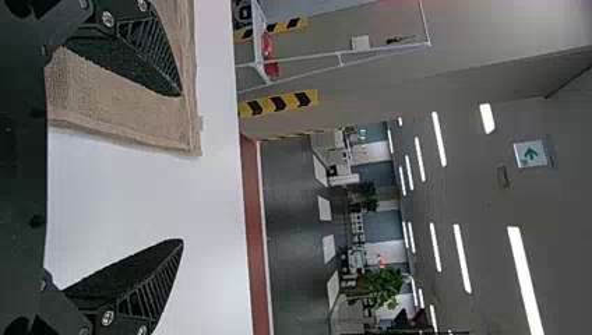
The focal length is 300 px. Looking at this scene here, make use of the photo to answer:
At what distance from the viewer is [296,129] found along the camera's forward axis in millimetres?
2831

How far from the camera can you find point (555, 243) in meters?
2.790

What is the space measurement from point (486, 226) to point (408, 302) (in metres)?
8.675

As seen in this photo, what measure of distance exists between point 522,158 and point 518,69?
98.8 centimetres

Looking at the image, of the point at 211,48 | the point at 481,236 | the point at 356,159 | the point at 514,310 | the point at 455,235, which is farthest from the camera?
the point at 356,159

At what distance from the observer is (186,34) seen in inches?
18.84

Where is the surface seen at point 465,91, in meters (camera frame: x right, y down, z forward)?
(1.303, -0.591, 2.377)

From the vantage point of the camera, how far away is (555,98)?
2.512 m

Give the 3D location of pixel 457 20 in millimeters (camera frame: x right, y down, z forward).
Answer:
(1087, -1014, 2084)

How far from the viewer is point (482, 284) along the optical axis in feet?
16.080

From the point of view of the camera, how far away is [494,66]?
201.6 cm

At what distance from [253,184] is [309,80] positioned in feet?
4.209

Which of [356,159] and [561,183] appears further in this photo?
[356,159]

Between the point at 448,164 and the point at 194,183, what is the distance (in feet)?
20.578

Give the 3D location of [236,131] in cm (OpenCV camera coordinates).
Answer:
(-13.5, -7.3, 64.0)

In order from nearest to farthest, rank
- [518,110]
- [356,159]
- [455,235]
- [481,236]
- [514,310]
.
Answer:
1. [518,110]
2. [514,310]
3. [481,236]
4. [455,235]
5. [356,159]

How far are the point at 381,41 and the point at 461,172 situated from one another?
3.876 m

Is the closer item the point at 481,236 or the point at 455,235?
the point at 481,236

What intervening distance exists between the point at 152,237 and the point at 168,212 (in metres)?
0.041

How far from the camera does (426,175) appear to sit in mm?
7962

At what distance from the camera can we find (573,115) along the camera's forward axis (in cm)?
233.1

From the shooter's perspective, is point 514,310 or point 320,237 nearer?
point 514,310

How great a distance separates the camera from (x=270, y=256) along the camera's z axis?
10.739ft
